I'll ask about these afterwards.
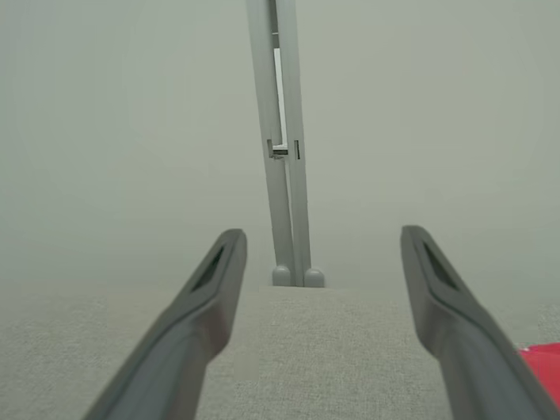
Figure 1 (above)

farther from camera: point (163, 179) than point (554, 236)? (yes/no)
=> yes
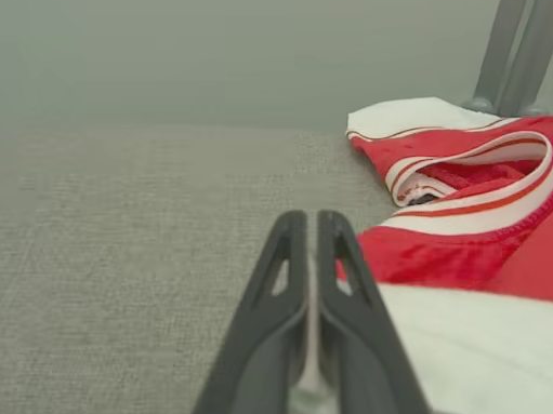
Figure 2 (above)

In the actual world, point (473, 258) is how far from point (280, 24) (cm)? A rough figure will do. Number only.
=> 46
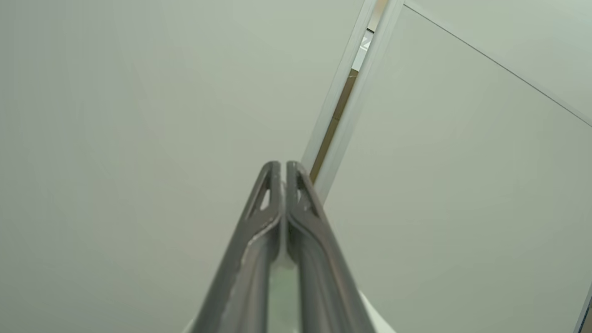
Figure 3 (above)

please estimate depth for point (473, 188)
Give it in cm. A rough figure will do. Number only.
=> 81
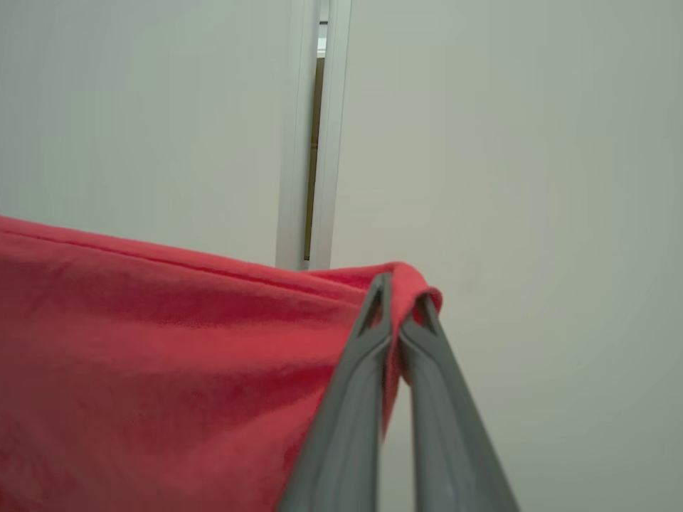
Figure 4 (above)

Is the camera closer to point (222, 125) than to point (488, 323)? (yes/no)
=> no
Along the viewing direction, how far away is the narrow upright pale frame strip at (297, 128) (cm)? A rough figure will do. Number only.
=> 53
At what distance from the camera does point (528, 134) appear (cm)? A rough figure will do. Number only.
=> 45
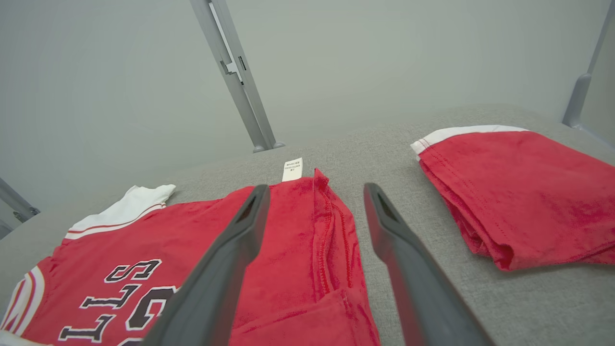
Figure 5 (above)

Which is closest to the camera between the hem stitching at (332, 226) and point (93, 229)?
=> hem stitching at (332, 226)
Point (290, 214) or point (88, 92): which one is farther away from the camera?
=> point (88, 92)
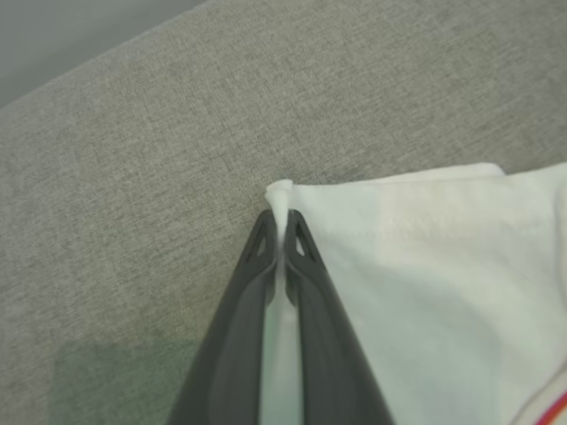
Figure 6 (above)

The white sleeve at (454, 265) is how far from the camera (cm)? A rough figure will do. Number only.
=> 10
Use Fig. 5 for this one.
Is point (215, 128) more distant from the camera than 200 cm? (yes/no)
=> no
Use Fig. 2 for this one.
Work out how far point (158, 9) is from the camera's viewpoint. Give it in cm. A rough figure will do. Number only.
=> 60
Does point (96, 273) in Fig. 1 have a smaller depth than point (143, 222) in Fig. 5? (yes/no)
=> no
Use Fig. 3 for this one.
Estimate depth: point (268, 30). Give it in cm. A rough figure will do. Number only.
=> 65
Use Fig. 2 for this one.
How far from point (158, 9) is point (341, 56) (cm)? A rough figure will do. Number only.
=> 22
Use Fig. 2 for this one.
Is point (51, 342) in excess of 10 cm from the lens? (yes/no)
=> yes
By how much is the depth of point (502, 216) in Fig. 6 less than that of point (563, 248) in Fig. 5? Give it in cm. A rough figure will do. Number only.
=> 7
